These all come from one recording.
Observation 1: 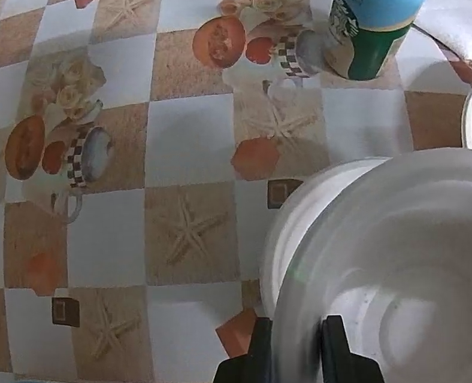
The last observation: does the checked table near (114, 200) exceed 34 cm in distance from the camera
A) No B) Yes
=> A) No
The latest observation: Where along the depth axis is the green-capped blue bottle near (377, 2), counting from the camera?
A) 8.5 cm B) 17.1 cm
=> B) 17.1 cm
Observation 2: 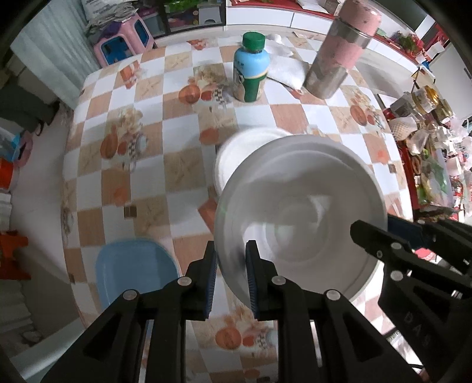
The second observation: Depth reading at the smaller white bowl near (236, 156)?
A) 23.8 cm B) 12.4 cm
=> A) 23.8 cm
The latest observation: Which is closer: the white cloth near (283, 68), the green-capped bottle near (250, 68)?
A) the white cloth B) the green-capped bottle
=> B) the green-capped bottle
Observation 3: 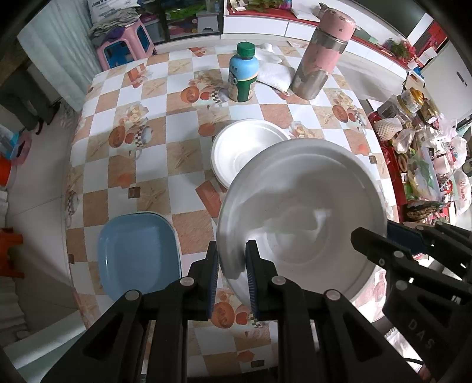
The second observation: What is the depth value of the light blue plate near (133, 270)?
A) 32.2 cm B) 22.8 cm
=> B) 22.8 cm
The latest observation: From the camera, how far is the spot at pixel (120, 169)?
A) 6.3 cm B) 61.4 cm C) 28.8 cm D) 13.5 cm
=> C) 28.8 cm
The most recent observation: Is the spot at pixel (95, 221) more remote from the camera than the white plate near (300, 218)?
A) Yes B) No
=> A) Yes
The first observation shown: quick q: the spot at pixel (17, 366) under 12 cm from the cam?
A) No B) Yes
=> A) No
